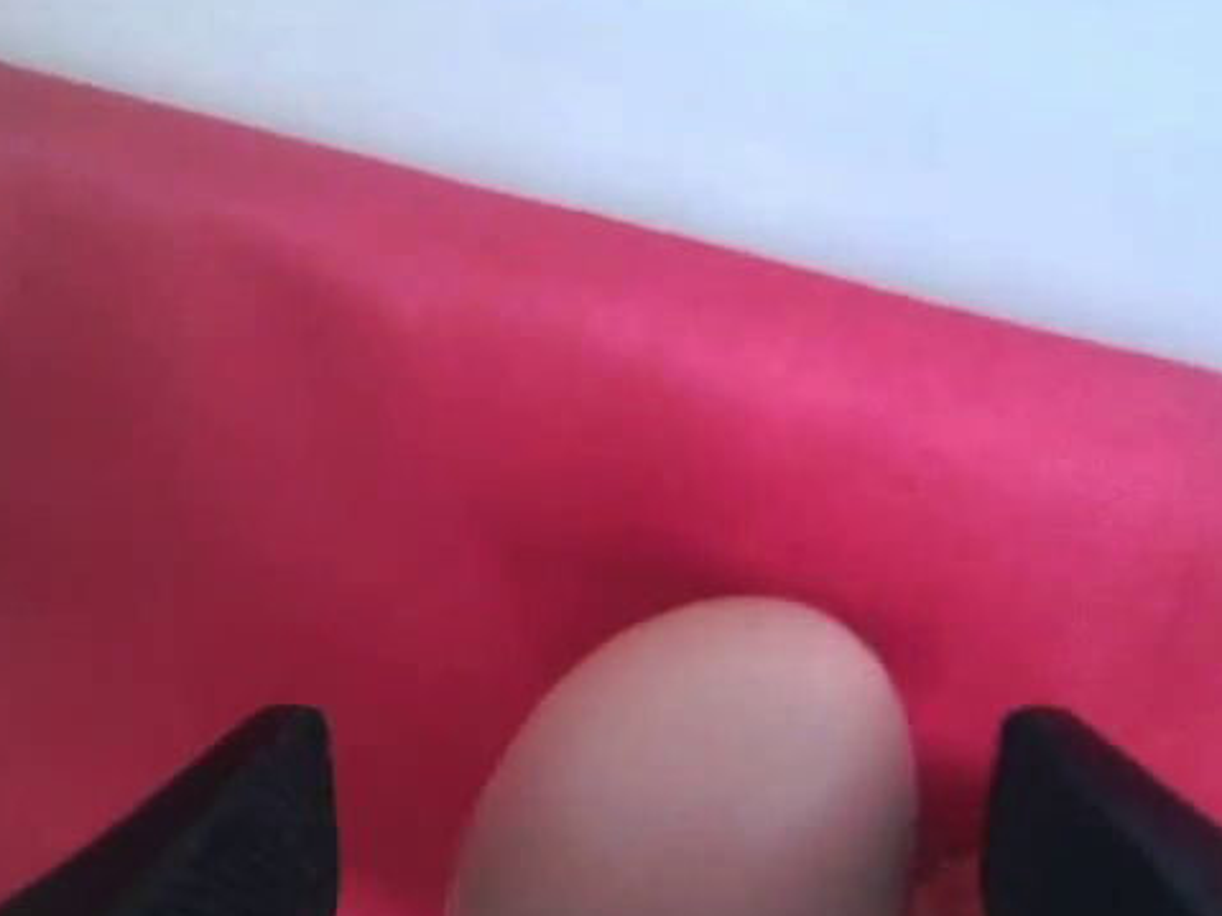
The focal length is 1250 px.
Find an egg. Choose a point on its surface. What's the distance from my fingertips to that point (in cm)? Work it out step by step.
Where the fingertips would meet: pixel (673, 803), depth ~ 12.0 cm
Egg: pixel (684, 845), depth ~ 10.5 cm
Forward = object depth - fingertip depth = 10.5 - 12.0 = -1.5 cm
Right of the fingertips ~ 0.1 cm
Down from the fingertips ~ -0.1 cm
Distance = sqrt(forward**2 + right**2 + down**2) = sqrt((-1.5)**2 + 0.1**2 + (-0.1)**2) = 1.5 cm
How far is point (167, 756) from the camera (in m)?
0.152
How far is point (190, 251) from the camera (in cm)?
14.2
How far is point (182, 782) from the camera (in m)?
0.099
